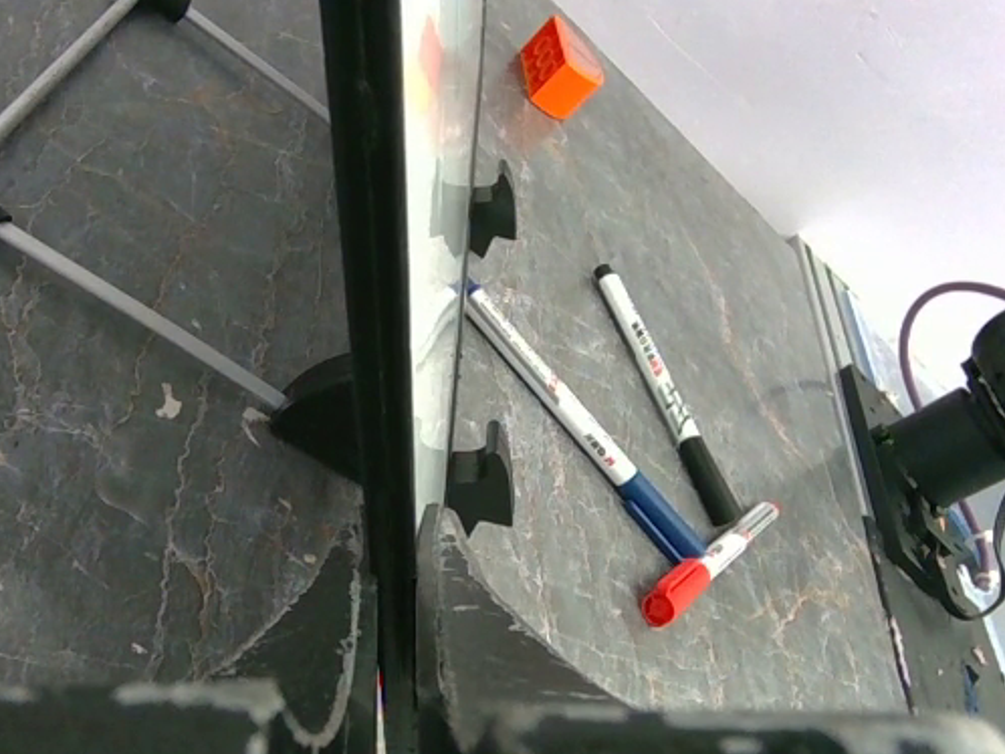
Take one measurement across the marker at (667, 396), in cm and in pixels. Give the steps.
True size ~ 13.8 cm
Edge pixels: (601, 264), (730, 522)
Size in pixels = sqrt((730 - 601)**2 + (522 - 264)**2) = 288 px
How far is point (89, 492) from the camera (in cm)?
19.0
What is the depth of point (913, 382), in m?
0.728
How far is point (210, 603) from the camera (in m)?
0.195
